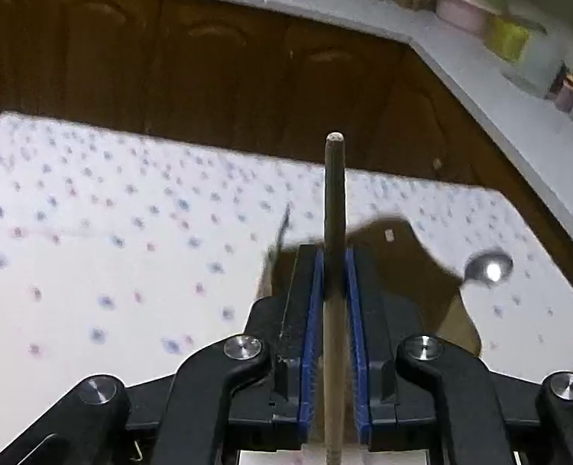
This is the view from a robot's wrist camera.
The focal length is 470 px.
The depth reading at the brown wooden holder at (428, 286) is 32.0cm.
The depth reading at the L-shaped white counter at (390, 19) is 131.8cm.
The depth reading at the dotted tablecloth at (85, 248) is 43.6cm.
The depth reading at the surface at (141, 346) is 38.0cm.
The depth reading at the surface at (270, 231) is 53.2cm.
